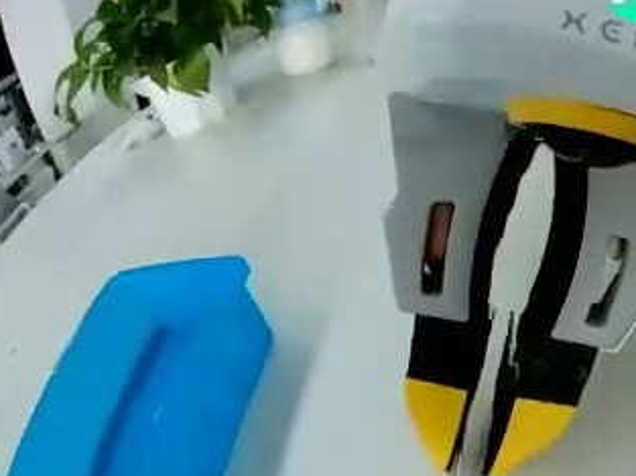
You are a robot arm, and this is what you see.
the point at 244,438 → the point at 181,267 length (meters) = 0.100
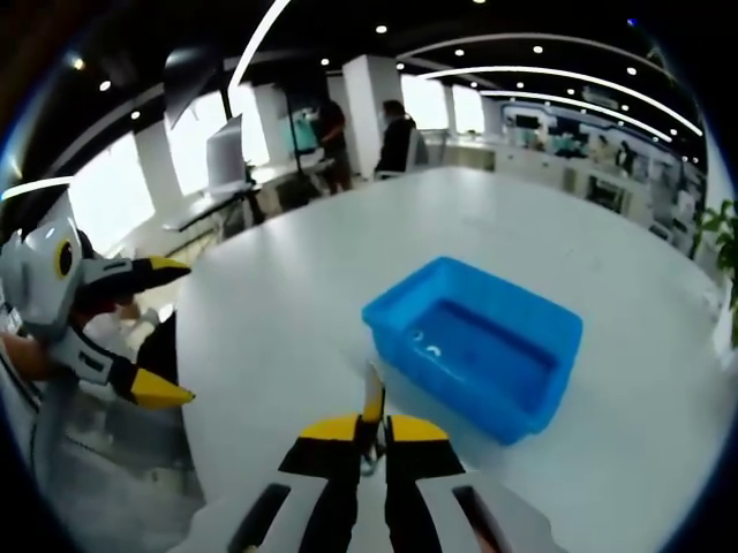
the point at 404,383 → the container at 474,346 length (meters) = 0.079
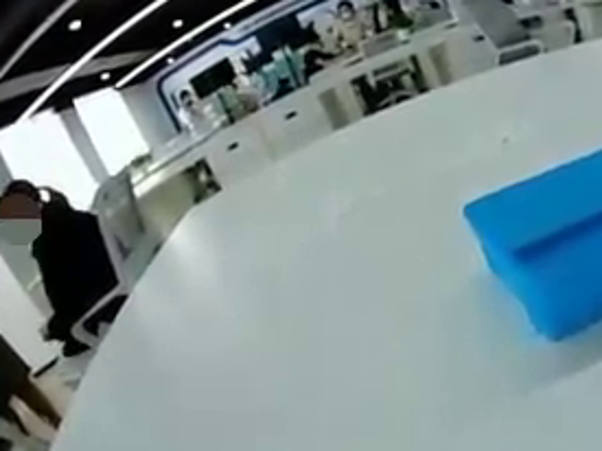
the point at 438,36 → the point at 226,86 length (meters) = 2.937
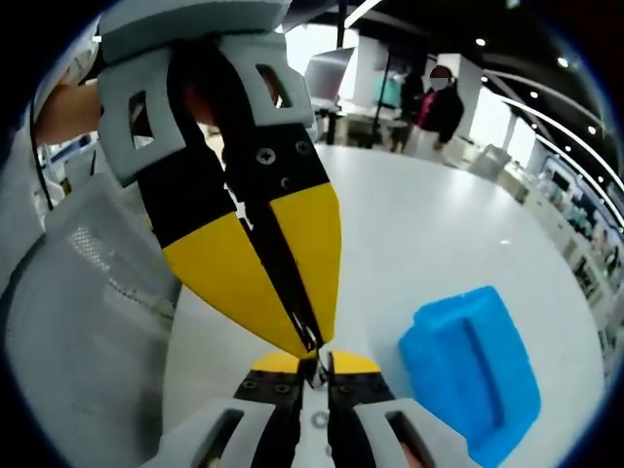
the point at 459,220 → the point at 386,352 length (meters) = 0.336
